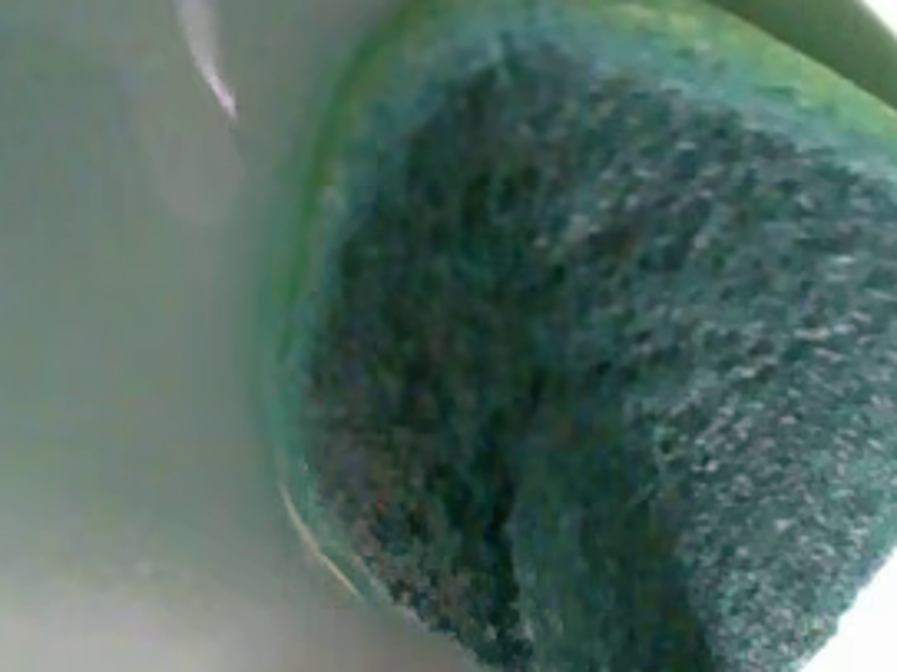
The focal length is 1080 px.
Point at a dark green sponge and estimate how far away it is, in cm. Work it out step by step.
Location: (657, 392)
Opposite edges: (318, 150), (835, 628)
Apparent size = √((835 − 318)² + (628 − 150)²) = 704 px
Real size ≈ 5.3 cm
Distance = focal length × real size / apparent size = 1080 × 5.3 / 704 = 8.1 cm
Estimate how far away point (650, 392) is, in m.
0.077
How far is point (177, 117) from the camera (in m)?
0.068
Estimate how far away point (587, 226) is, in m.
0.075
